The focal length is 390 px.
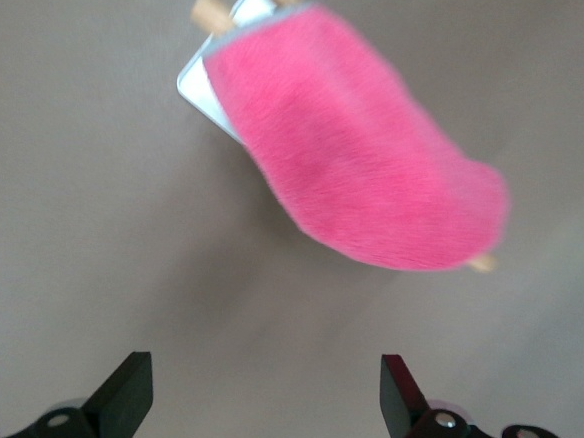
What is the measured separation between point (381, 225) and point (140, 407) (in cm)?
13.8

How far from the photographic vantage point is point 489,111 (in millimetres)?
369

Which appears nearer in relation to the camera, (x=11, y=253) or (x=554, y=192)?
(x=11, y=253)

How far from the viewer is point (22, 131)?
0.287 metres

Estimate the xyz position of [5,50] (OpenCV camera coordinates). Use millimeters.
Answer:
(-204, -120, 273)

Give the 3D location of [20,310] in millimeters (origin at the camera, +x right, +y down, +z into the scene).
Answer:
(-221, 74, 313)

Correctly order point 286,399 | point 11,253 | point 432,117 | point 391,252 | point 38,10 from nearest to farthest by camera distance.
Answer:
point 391,252 < point 38,10 < point 11,253 < point 432,117 < point 286,399

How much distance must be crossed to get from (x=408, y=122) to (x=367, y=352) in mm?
267

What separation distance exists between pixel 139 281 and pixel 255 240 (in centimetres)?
10.5

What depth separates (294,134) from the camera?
0.192m

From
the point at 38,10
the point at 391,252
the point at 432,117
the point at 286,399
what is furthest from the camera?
the point at 286,399

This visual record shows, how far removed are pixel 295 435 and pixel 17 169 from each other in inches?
13.97

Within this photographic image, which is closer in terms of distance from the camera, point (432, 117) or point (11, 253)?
point (11, 253)

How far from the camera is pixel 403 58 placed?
0.339 m

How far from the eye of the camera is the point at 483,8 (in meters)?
0.345

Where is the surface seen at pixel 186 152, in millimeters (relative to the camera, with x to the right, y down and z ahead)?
(-86, -54, 315)

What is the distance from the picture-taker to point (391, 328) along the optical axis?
1.308 feet

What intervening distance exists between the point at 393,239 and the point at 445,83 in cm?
21.6

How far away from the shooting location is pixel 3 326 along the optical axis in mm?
313

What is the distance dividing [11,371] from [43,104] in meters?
0.221

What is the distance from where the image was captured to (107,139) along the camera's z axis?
0.986 ft

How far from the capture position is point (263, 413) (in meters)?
0.387

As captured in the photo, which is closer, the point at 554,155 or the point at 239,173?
the point at 239,173
